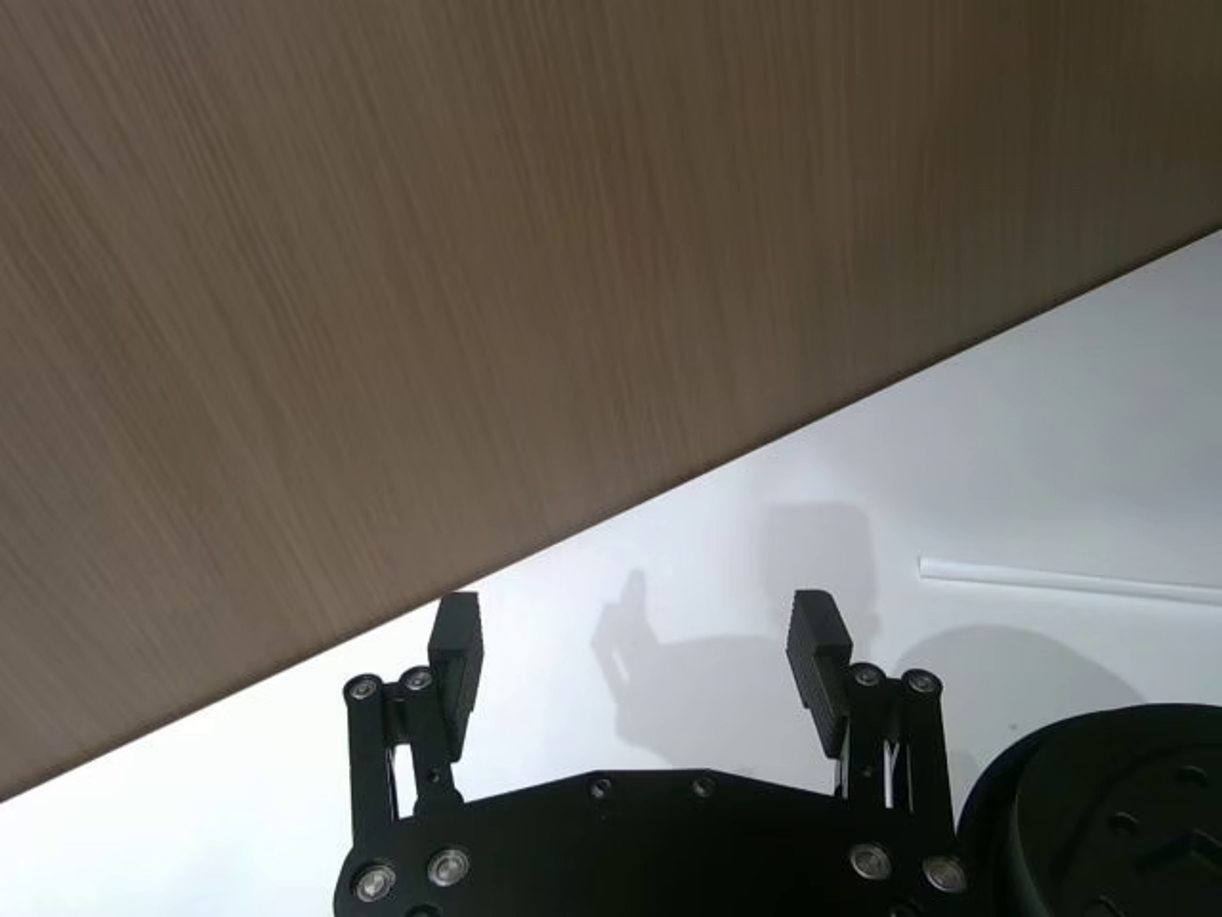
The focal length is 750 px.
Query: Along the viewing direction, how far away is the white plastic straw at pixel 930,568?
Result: 0.34 m
